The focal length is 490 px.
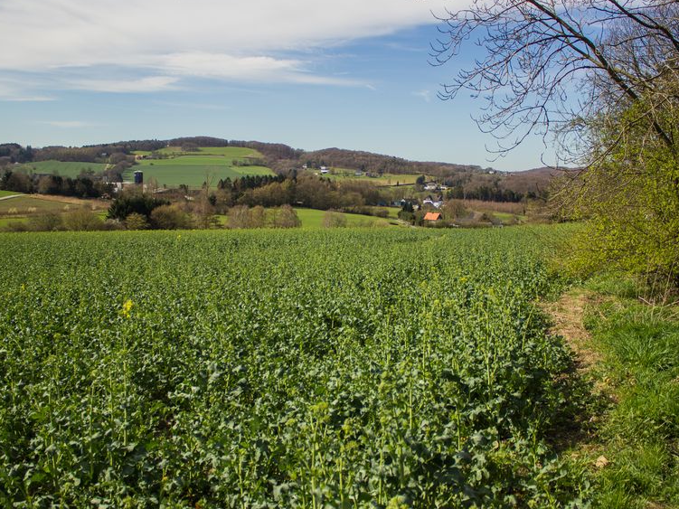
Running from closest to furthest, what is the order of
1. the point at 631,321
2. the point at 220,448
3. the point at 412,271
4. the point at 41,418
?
the point at 220,448
the point at 41,418
the point at 631,321
the point at 412,271

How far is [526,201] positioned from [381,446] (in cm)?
1130

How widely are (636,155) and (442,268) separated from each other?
7033mm

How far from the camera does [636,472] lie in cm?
415

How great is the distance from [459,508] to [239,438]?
191cm

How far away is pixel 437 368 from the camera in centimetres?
524

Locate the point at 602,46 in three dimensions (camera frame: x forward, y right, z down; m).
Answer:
(8.40, 4.56, -3.59)

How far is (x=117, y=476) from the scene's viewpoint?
12.8ft

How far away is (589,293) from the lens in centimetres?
1123

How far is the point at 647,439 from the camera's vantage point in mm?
4649

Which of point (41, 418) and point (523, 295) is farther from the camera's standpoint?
point (523, 295)

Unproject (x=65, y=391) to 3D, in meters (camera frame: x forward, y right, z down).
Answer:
(6.35, -3.46, 1.73)

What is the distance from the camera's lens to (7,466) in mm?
4471

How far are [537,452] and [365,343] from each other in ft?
10.7

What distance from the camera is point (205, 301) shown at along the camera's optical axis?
35.5 feet

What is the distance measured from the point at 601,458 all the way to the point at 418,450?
7.80 feet

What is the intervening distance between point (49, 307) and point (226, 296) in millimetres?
3761

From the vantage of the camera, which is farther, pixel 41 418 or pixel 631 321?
pixel 631 321

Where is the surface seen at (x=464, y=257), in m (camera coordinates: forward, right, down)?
(16.94, 4.34, 0.10)

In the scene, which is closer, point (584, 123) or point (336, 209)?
point (584, 123)

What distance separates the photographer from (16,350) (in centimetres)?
810

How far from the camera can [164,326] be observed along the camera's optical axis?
8.83 meters

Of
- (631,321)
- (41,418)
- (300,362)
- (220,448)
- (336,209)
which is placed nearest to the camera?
(220,448)
